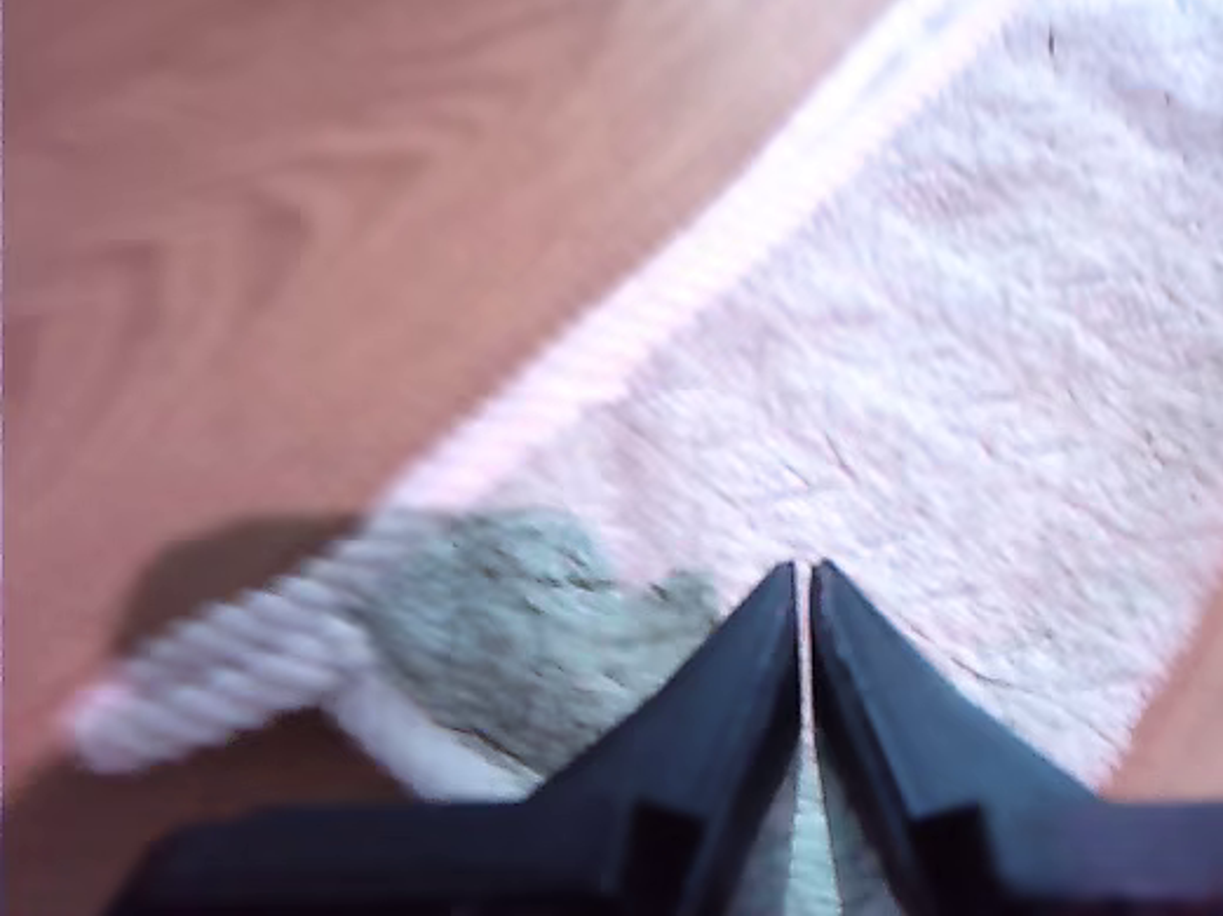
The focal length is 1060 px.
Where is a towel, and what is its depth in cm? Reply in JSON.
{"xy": [994, 346], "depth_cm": 24.8}
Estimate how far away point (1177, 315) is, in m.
0.264
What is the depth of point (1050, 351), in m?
0.250
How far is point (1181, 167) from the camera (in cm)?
28.8
